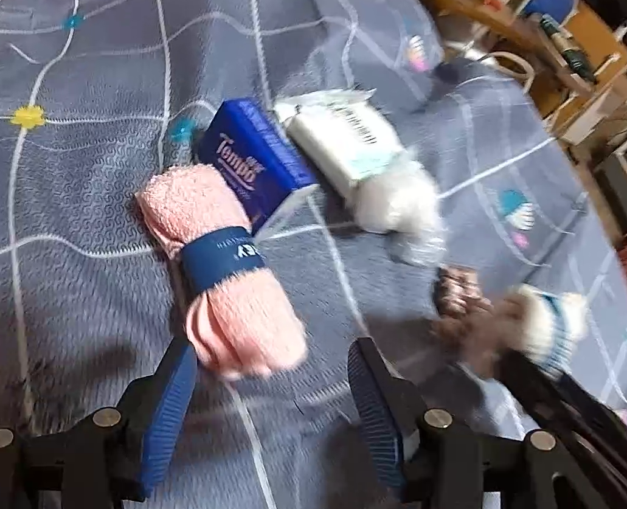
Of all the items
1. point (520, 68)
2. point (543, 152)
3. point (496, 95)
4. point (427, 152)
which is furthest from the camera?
point (520, 68)

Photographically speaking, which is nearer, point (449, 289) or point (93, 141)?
point (93, 141)

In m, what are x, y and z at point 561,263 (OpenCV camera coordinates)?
(0.272, 0.011, 0.344)

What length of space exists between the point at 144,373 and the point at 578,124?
230.8 centimetres

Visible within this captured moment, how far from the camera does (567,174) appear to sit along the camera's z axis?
48.1 centimetres

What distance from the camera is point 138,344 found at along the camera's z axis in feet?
0.56

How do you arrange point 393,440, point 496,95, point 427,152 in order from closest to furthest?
point 393,440 < point 427,152 < point 496,95

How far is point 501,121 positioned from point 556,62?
1261 millimetres

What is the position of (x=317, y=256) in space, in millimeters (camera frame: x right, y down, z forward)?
(2, 2, 244)

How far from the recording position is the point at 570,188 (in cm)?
46.3

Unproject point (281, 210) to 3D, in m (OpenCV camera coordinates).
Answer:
(-0.017, -0.024, 0.203)

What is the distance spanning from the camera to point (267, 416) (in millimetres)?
182

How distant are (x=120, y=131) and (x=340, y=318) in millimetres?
192

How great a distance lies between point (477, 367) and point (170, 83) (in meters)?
0.29

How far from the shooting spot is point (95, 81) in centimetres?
23.4

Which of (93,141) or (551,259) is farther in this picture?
(551,259)

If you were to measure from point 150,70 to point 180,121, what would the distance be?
0.254 feet

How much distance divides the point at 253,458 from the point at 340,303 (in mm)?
108

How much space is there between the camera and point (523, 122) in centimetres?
42.8

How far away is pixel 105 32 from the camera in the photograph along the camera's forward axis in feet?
0.91

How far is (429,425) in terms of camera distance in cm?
7.6

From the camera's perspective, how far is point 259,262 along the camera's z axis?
189mm

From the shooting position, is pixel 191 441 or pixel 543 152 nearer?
pixel 191 441
